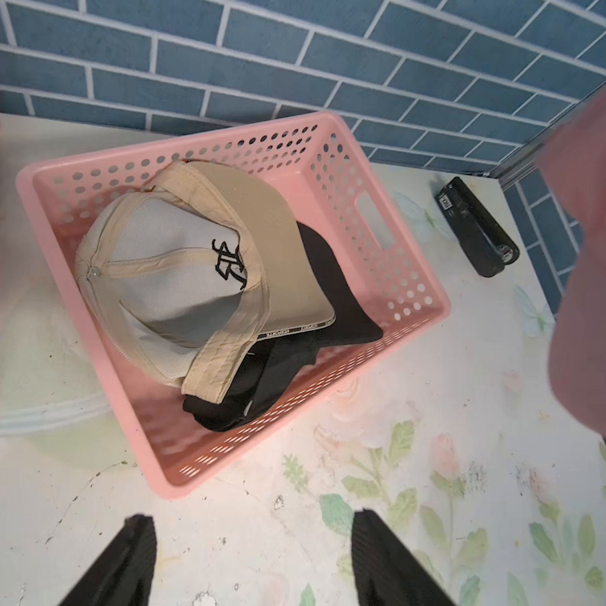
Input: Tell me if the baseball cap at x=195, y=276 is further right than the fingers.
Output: No.
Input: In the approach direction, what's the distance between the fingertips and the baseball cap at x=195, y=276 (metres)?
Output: 0.22
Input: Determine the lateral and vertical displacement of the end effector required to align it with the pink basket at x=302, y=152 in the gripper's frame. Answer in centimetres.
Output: right by 6, up by 8
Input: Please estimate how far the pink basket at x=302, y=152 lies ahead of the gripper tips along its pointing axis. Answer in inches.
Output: 16
